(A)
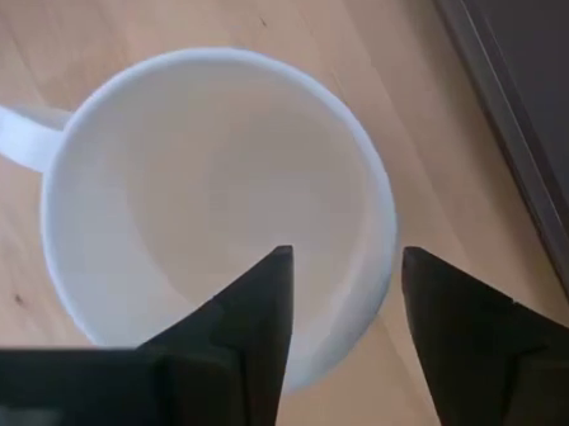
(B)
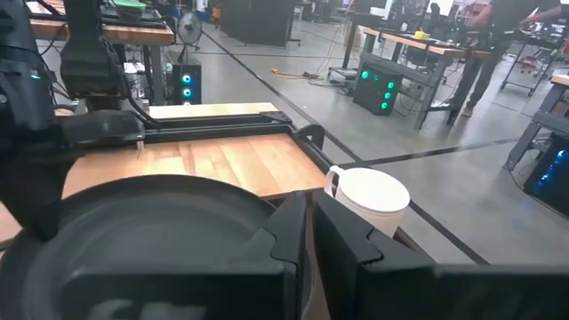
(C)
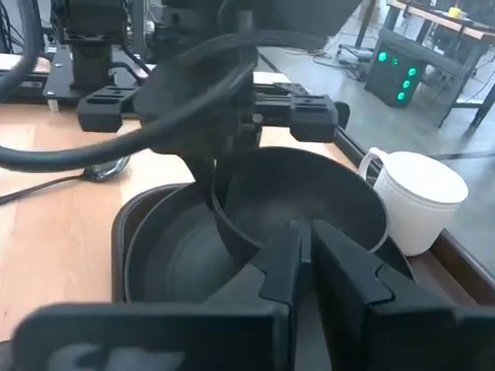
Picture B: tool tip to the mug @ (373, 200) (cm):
24.8
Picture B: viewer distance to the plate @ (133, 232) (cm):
28.8
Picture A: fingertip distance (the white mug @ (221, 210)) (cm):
8.7
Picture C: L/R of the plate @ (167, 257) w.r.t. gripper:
left
